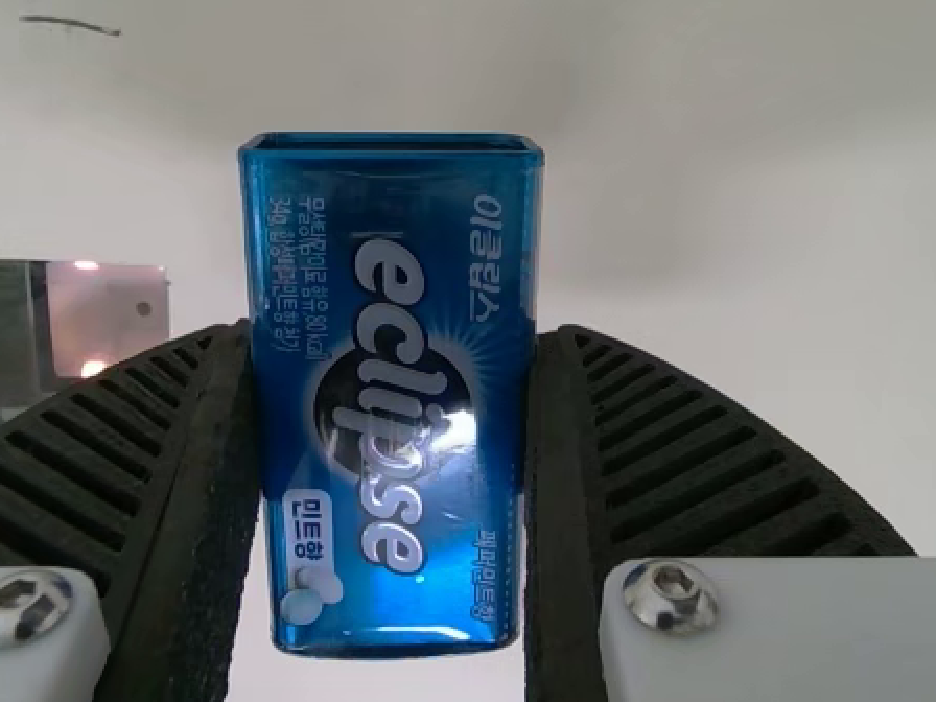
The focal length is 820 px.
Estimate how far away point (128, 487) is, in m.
0.084
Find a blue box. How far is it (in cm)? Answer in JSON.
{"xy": [391, 243], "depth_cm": 10.4}
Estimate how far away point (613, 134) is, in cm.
19.3
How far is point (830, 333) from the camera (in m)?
0.201
